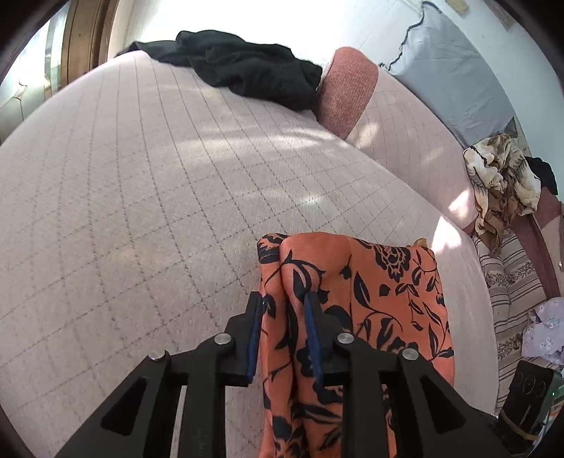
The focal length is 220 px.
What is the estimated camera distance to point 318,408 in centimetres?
9.8

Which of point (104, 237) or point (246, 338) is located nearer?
point (246, 338)

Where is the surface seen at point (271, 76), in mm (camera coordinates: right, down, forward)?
(-18, -286, 294)

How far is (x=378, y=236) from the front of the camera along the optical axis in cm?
30.4

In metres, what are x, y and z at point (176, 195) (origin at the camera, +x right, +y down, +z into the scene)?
(-0.100, -0.044, 0.186)

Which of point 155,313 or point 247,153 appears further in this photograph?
point 247,153

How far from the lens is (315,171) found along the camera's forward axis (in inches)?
12.41

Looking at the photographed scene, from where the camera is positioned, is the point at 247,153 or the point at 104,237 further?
the point at 247,153

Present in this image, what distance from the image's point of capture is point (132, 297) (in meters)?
0.129

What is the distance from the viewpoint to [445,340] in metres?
0.162

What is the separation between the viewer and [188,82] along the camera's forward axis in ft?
0.869

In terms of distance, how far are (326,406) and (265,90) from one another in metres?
0.419

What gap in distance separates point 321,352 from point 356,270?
100 mm

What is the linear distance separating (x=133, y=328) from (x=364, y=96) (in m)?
0.520

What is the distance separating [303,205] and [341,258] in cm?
12.1

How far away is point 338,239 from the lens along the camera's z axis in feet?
0.530

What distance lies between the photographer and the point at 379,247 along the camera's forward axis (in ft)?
0.630

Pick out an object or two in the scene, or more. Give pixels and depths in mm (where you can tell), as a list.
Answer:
- black garment (246, 67): 273 mm
- striped cushion (511, 282)
- reddish bolster (347, 87): 350 mm
